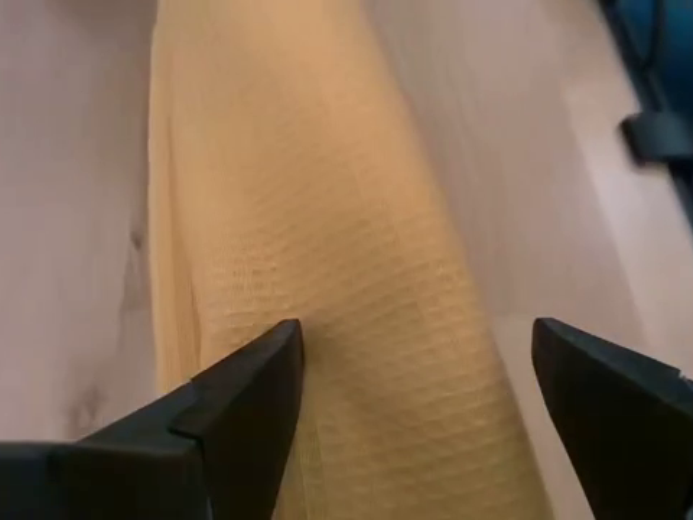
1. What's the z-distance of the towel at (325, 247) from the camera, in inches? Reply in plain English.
The towel at (325, 247) sits 5.1 inches from the camera.
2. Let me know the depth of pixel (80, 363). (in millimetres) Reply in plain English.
The distance between the lens and pixel (80, 363) is 149 millimetres.
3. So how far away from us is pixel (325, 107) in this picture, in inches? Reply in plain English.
The z-distance from the camera to pixel (325, 107) is 5.4 inches.
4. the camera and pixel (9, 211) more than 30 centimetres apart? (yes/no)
No.
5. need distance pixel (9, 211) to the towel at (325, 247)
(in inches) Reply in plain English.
The straight-line distance between pixel (9, 211) and the towel at (325, 247) is 4.6 inches.
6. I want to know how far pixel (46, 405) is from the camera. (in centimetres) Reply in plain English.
The distance between the lens and pixel (46, 405) is 14.2 centimetres.
